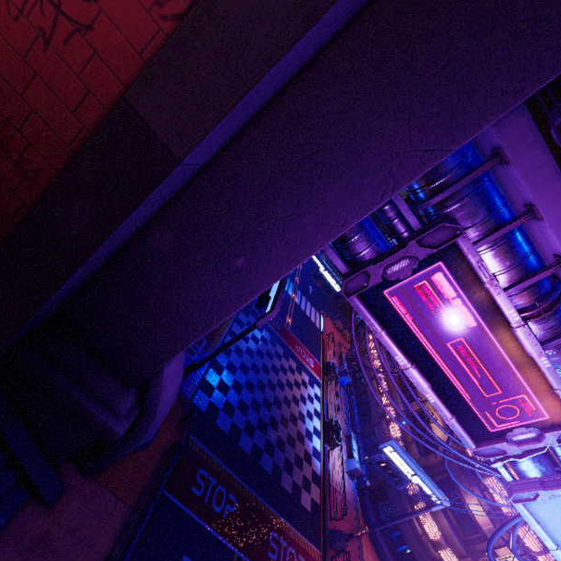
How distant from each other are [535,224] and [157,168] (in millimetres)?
8457

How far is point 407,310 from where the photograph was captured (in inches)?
299

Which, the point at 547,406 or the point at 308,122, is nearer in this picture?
the point at 308,122

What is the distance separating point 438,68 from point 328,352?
31.7 metres

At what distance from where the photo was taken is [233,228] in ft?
20.3

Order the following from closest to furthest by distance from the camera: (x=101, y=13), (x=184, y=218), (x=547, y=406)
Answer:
(x=101, y=13) < (x=184, y=218) < (x=547, y=406)

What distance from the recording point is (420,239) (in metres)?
6.59

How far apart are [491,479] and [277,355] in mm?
15933

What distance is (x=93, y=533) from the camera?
31.4 feet

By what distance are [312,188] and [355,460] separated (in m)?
24.3

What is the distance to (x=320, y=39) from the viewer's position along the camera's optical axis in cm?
437

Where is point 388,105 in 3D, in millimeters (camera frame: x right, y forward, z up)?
(1864, 5006, 3029)

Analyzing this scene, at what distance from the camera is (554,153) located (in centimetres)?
7415

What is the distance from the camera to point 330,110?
16.9ft

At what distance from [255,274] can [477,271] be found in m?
4.96

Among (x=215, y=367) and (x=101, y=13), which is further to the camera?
(x=215, y=367)

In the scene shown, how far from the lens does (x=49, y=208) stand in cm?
527

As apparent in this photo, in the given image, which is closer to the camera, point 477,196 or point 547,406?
point 477,196

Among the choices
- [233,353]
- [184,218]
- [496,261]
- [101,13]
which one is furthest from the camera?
[233,353]

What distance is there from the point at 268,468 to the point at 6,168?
17.9 meters

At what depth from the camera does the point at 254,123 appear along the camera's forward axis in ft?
17.7

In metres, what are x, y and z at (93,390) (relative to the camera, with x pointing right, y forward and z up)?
(-4.92, 7.95, -2.88)

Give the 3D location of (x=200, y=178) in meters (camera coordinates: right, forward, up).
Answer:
(-1.59, 5.89, 2.04)
